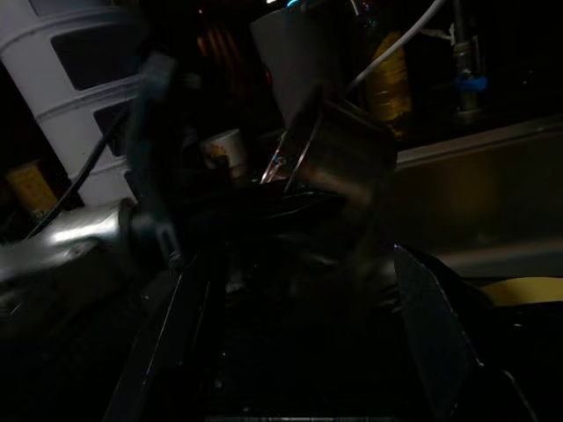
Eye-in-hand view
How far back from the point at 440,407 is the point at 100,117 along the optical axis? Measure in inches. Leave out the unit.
18

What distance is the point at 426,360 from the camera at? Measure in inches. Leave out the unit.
3

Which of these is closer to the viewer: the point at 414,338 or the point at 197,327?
point at 197,327

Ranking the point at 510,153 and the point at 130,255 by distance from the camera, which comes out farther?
point at 510,153

